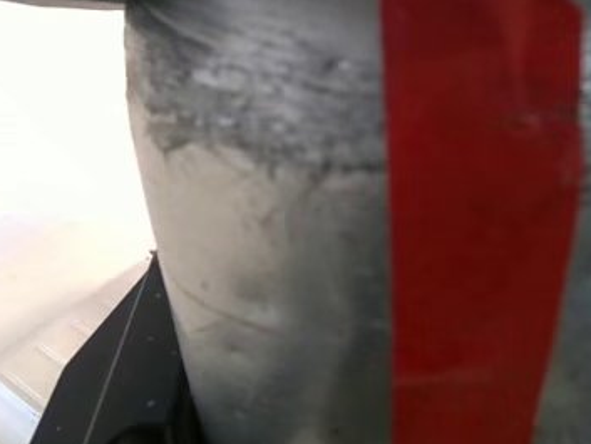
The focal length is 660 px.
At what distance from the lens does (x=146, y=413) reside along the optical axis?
60 millimetres

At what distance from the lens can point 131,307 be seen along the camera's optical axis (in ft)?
0.239

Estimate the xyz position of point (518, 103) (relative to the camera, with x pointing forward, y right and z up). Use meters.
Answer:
(0.050, 0.017, 0.009)

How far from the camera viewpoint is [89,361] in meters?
0.067

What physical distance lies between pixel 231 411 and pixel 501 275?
1.04 inches

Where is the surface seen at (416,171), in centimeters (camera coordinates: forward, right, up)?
(5.2, 0.9, 0.4)

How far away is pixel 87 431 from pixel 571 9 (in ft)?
0.175

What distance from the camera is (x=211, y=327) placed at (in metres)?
0.058

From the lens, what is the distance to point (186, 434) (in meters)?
0.062

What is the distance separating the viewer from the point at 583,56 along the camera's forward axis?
0.160ft

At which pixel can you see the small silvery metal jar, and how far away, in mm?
(449, 287), 56 mm

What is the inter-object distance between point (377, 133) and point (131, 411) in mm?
33

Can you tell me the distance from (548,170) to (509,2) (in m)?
0.013

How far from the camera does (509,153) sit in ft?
0.167

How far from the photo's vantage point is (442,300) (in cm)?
5.6
